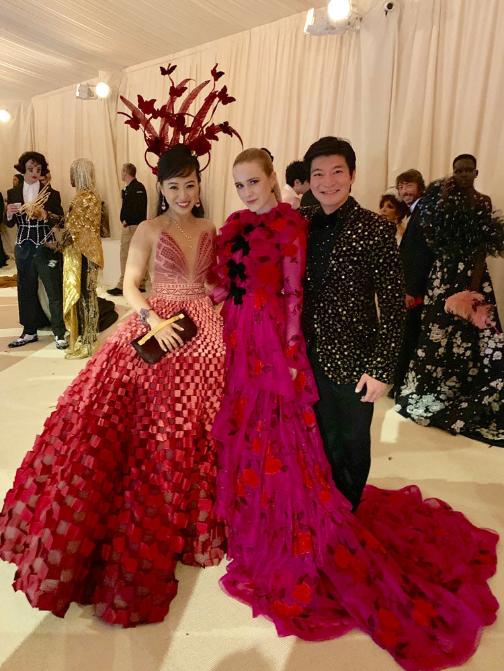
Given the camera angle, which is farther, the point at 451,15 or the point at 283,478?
the point at 451,15

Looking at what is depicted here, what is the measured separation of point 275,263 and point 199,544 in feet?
3.58

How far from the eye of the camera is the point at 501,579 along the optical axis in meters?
1.70

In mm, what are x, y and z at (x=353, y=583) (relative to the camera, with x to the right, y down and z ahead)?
(340, 830, 1520)

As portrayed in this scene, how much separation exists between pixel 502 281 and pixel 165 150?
8.91 feet

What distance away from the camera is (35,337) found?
4465 mm

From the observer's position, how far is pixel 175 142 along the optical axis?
1.81 metres

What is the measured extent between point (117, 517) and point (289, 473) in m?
0.64

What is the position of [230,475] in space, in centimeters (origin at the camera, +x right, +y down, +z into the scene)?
(-8, 53, 171)

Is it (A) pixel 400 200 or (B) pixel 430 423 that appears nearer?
(B) pixel 430 423

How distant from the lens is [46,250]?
162 inches

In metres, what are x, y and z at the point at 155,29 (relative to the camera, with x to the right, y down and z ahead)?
(-1.09, -3.46, 5.12)

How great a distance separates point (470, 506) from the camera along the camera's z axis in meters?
2.11

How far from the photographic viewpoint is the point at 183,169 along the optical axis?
68.4 inches

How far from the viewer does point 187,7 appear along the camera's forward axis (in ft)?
14.7

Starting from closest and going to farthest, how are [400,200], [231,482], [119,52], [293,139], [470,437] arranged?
[231,482] → [470,437] → [400,200] → [293,139] → [119,52]

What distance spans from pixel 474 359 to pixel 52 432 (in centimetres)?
245

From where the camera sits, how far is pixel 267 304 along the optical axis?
1530 mm

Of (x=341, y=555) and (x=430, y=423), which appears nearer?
(x=341, y=555)

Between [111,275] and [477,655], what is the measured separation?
644cm

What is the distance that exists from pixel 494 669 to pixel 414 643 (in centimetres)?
24

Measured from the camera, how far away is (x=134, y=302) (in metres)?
1.81

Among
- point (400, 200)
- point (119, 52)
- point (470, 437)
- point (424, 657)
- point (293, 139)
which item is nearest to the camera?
point (424, 657)
